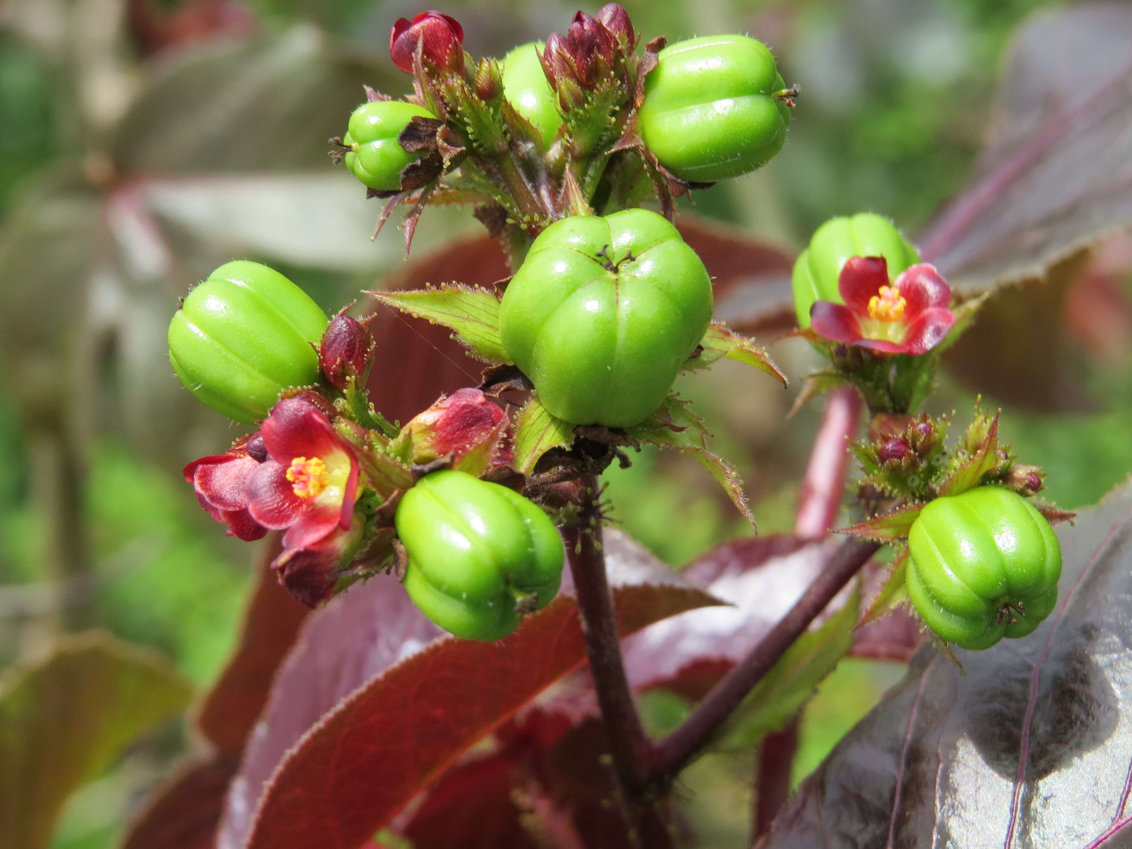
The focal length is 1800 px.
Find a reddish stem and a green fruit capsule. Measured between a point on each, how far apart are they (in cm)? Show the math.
Reddish stem: at (613, 672), depth: about 11.1 cm
Green fruit capsule: at (605, 314), depth: about 9.6 cm
Offset across the image: about 2.2 cm
Depth offset = 11.1 - 9.6 = 1.5 cm
Straight-line distance = sqrt(offset across the image^2 + depth offset^2) = sqrt(2.2^2 + 1.5^2) = 2.7 cm
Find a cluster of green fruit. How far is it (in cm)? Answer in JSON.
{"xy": [674, 118], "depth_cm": 10.6}
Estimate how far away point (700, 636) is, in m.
0.132
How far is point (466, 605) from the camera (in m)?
0.096
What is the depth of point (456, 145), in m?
0.106
